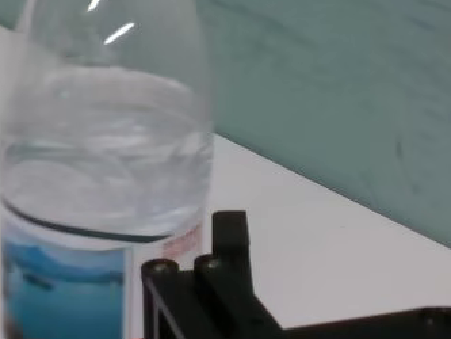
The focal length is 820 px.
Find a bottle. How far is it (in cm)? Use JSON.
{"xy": [104, 147], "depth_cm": 22.1}
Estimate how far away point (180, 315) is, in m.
0.129
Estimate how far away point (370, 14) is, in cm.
51.0
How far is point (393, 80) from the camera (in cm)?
50.6
